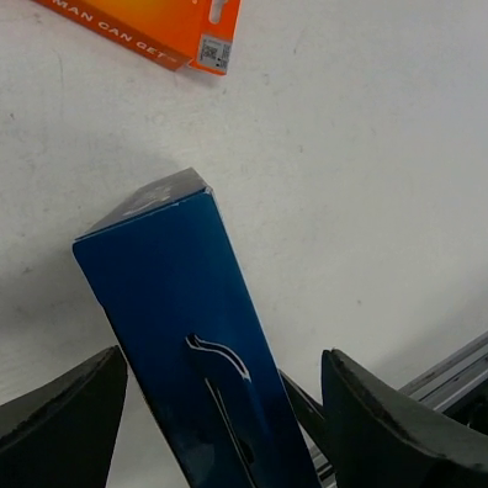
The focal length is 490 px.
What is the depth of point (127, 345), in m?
0.124
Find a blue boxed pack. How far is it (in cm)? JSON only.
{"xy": [158, 261], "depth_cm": 11.9}
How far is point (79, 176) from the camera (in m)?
0.267
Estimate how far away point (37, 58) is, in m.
0.250
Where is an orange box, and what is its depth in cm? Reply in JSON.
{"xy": [171, 31], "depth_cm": 26.4}
